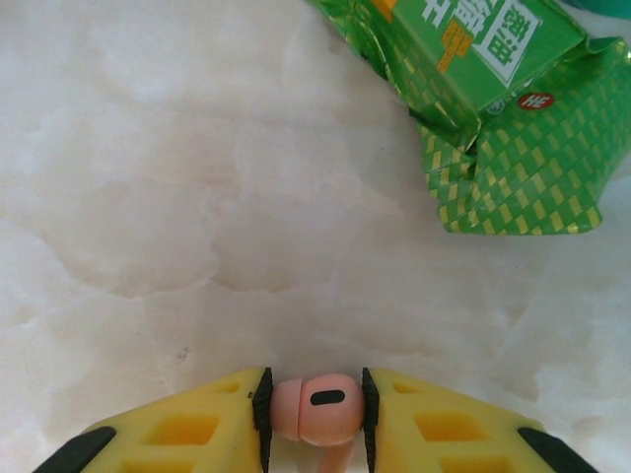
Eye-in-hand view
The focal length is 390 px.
I need to know: is the point at [446, 58] over 32 millimetres from the camera? Return a boolean.
Answer: True
Please tell me the depth of the green snack packet @ [493, 89] as seen from the camera. Reply in plain English.
Answer: The green snack packet @ [493, 89] appears at a camera distance of 78 millimetres.
Which lies at a shorter distance from the camera: the point at [175, 429] or the point at [312, 166]? Reply in plain English.
Answer: Comparing how far the point at [175, 429] and the point at [312, 166] are from the camera, the nearer is the point at [175, 429].
Depth of the point at [118, 182] from the viewer? Reply in plain English.
Answer: The photo places the point at [118, 182] at a depth of 92 millimetres.
